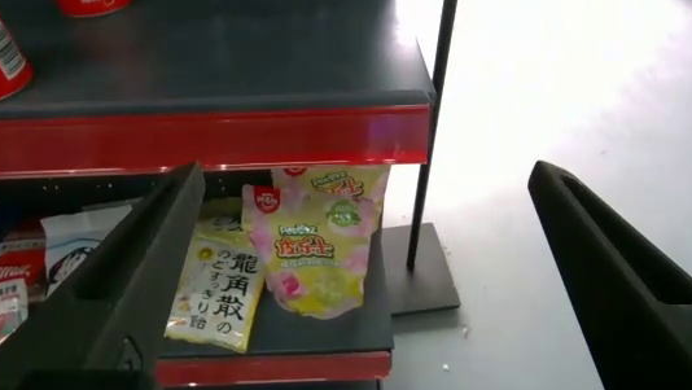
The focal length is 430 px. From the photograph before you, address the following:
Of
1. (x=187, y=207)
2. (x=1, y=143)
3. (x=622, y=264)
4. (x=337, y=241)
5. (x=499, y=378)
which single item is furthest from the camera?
(x=499, y=378)

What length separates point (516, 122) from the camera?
1.695 m

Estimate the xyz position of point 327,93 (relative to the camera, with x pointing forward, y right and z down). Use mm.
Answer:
(280, -13, -67)

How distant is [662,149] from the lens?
1.612 meters

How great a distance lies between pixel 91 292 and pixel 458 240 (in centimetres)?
133.5

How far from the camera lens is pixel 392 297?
117.4 centimetres

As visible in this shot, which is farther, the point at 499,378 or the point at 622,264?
the point at 499,378

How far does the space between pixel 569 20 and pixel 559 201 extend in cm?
247.0

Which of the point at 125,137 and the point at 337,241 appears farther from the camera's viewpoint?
the point at 337,241

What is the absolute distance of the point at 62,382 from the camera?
0.200ft

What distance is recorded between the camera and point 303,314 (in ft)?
2.022

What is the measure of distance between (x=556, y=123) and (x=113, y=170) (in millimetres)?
1737

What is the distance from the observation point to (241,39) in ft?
1.119

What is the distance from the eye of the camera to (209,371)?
590mm

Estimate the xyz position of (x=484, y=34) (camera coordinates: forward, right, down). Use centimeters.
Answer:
(208.2, 66.9, -78.2)

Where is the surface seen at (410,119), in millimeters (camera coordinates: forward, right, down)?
(281, 42, -49)

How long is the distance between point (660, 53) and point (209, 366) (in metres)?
2.318

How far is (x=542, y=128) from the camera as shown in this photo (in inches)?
65.96

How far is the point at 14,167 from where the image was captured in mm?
281

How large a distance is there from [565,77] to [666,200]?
681mm

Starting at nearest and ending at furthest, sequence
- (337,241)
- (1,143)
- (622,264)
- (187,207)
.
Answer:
(622,264)
(187,207)
(1,143)
(337,241)

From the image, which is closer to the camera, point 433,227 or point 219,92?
point 219,92

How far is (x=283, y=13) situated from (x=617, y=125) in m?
1.733
